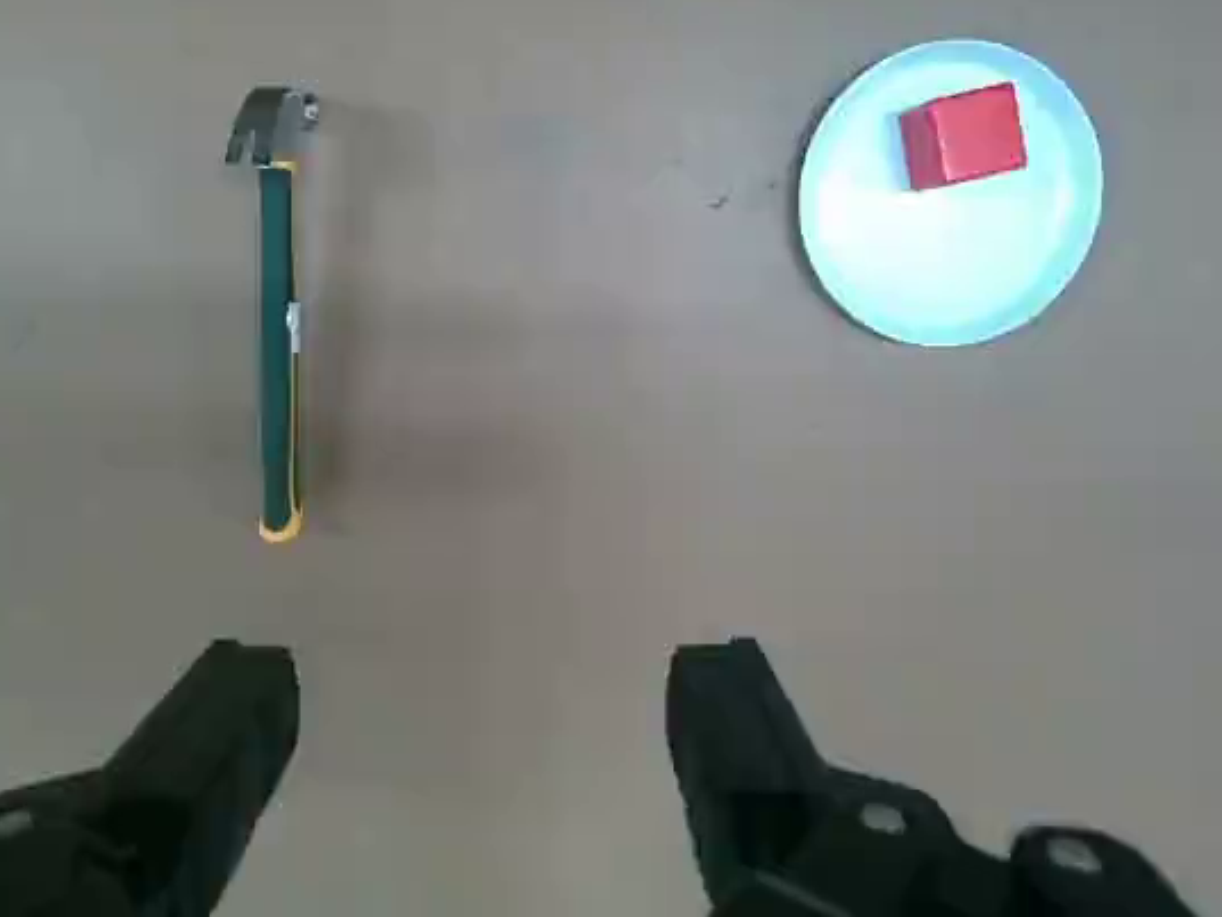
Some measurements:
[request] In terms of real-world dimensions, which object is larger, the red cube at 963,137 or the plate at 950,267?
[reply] plate
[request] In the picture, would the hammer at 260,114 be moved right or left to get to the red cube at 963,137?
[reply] right
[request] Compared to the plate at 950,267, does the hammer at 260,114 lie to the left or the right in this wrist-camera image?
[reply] left
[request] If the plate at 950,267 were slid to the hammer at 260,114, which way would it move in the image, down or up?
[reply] up
